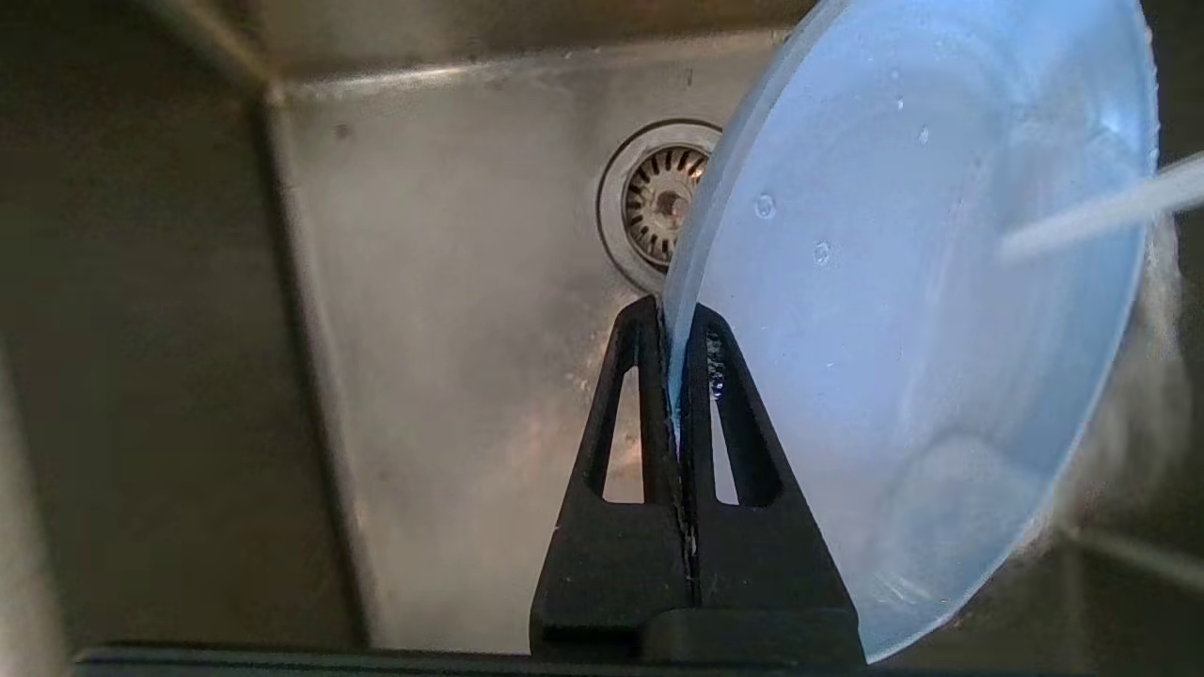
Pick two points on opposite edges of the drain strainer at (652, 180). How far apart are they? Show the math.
Physical size ≈ 9.8 cm
Edge pixels: (619, 268), (674, 122)
Apparent size = √((674 - 619)² + (268 - 122)²) = 156 px
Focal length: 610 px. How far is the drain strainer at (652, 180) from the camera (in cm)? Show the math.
Distance = focal length · physical size / apparent size = 610 · 9.8 / 156 = 38.3 cm
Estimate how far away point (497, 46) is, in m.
0.34
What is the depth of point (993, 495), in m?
0.21
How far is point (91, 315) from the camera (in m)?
0.18
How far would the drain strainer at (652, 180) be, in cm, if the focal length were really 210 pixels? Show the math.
Distance = focal length · physical size / apparent size = 210 · 9.8 / 156 = 13.2 cm
